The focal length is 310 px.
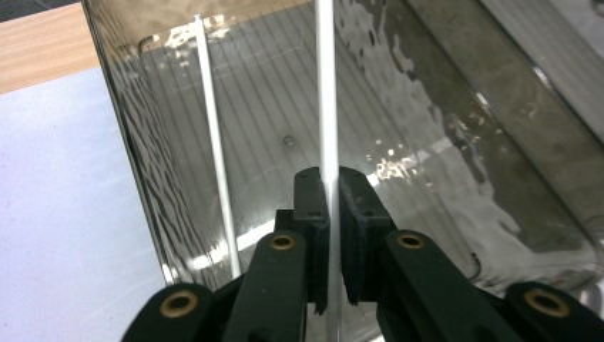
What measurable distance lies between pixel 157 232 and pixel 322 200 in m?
0.067

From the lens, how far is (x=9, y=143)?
0.206 m

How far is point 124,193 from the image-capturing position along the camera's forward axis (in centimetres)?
19.7

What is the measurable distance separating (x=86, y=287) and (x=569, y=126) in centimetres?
26.6

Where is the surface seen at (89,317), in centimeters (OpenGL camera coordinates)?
(-11.9, -8.1, -17.2)

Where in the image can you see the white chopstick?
[325,91]

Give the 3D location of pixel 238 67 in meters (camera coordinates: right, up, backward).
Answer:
(-0.047, 0.078, -0.231)

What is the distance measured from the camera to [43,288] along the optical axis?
17.6 cm

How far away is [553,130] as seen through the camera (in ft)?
0.490

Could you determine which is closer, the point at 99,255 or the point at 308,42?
the point at 99,255

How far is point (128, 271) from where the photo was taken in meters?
0.181

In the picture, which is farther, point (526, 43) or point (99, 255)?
point (526, 43)

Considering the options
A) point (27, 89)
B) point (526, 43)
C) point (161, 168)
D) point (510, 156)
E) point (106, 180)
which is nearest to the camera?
point (510, 156)

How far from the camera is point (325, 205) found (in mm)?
87

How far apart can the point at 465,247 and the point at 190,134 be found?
0.192 meters

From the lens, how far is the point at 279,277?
0.060 meters

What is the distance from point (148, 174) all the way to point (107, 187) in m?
0.085

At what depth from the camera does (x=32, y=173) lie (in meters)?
0.199
